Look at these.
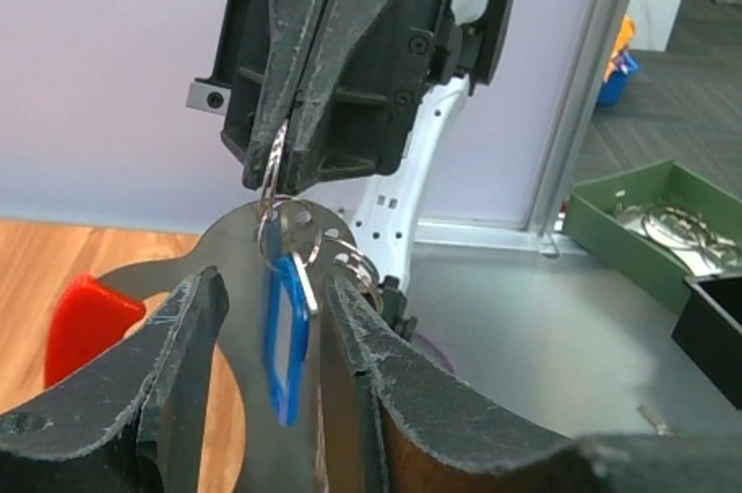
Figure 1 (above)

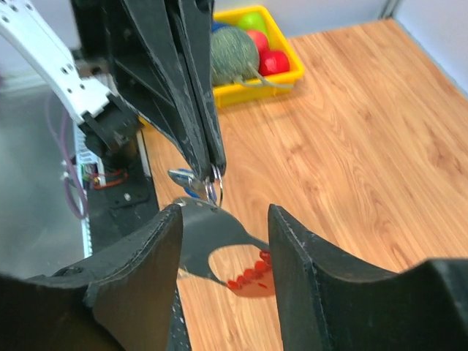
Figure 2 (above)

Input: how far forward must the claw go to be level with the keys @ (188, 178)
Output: 2.5 centimeters
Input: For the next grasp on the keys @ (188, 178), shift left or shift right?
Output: left
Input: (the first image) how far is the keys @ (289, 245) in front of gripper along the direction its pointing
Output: 1.3 centimeters
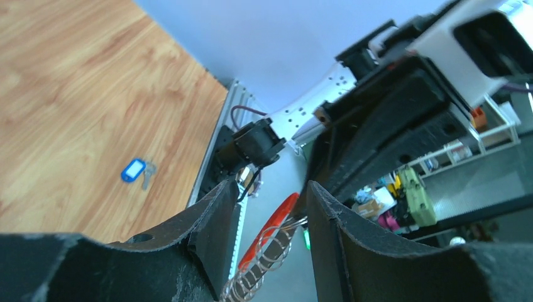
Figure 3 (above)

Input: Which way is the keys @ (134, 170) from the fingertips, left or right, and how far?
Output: left 21.5 centimeters
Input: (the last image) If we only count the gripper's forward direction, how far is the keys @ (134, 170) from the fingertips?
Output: 16.6 centimeters
